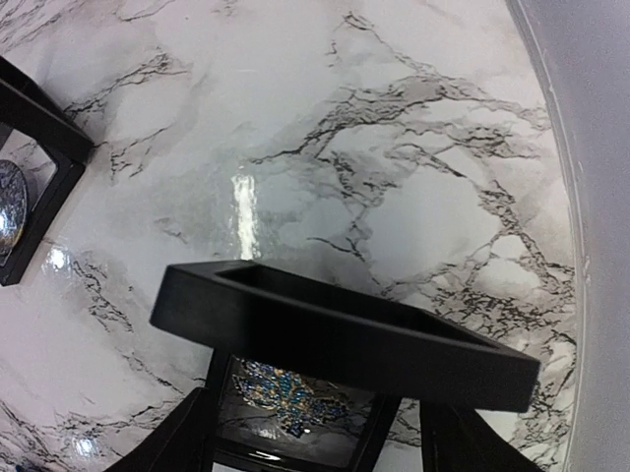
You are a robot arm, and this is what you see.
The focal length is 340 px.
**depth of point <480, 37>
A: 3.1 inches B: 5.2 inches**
B

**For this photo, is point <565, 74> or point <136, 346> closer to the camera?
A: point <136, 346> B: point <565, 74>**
A

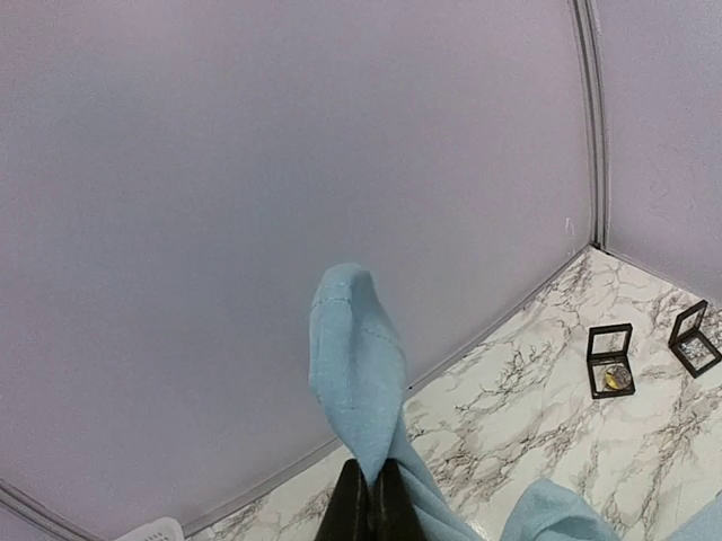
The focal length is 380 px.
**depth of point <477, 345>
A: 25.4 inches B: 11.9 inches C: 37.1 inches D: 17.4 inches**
A

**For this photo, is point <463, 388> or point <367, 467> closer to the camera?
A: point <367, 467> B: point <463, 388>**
A

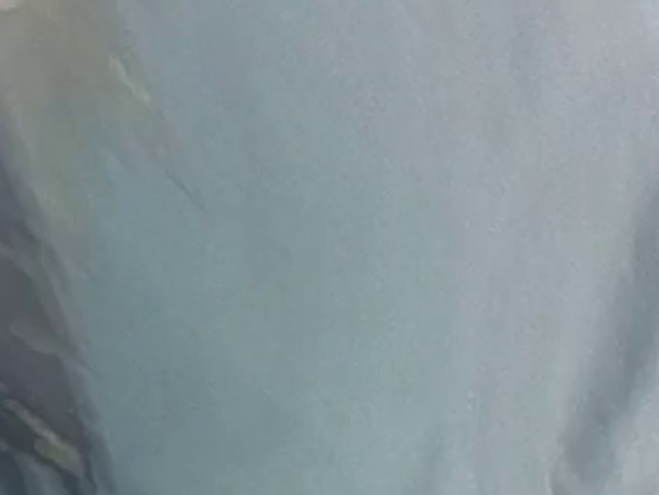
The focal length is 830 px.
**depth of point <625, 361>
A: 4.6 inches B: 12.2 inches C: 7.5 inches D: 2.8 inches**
C

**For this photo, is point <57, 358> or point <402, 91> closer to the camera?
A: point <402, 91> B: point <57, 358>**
B

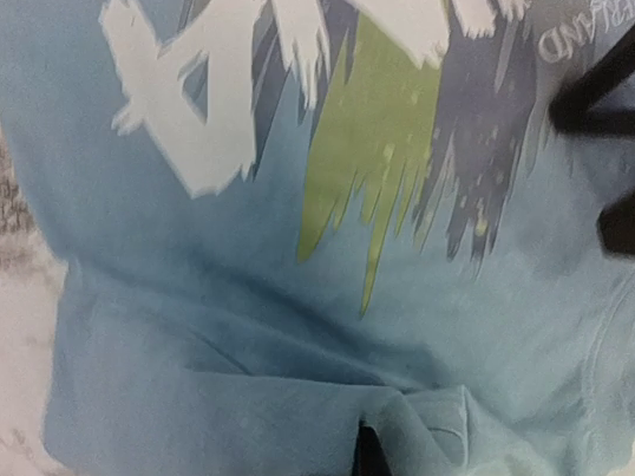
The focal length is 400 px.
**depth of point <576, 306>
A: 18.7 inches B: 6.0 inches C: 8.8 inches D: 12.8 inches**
B

